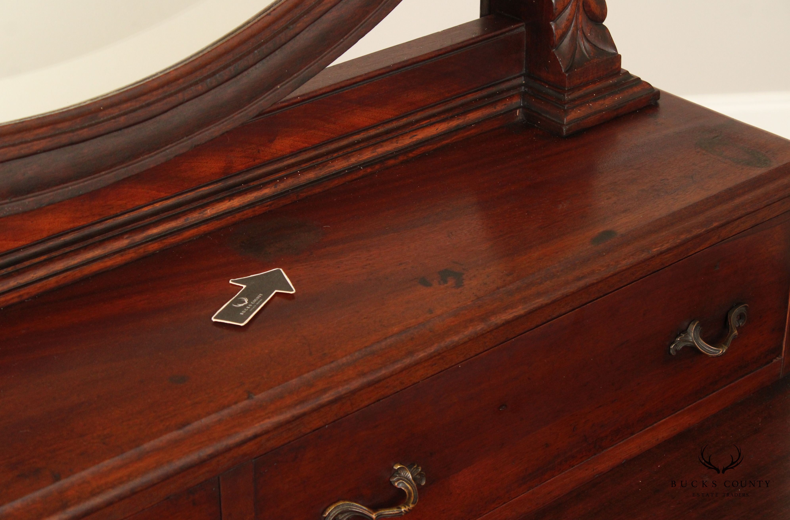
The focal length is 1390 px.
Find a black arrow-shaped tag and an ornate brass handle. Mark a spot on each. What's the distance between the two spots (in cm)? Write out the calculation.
Black arrow-shaped tag: at (253, 296), depth ≈ 122.8 cm
Ornate brass handle: at (697, 332), depth ≈ 137.3 cm
Offset in the image plane ≈ 42.5 cm
Depth offset = 137.3 - 122.8 = 14.5 cm
Total distance = √(offset in the image plane² + depth offset²) = √(42.5² + 14.5²) = 44.9 cm
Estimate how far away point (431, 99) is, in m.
1.434
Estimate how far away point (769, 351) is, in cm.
148.4
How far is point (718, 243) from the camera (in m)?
1.354
